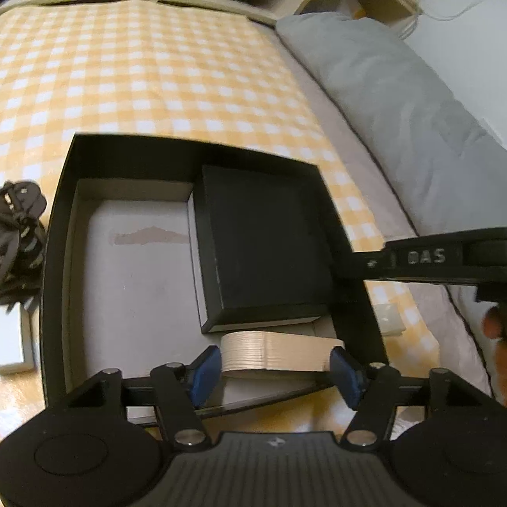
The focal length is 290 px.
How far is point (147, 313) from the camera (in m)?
0.186
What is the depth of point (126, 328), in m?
0.175
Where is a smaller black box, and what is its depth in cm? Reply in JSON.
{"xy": [260, 242], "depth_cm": 19.4}
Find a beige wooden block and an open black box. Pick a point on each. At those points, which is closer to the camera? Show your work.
Beige wooden block: pixel (280, 351), depth ≈ 15.4 cm
Open black box: pixel (58, 250), depth ≈ 13.2 cm
Compare the depths: 13.2 < 15.4
Closer: open black box
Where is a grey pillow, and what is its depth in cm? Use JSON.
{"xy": [412, 117], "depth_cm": 39.7}
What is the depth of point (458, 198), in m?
0.383
